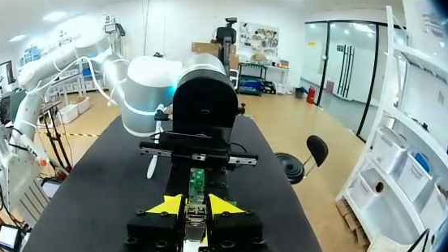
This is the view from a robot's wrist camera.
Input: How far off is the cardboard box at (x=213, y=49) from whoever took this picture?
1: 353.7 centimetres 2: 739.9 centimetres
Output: 1
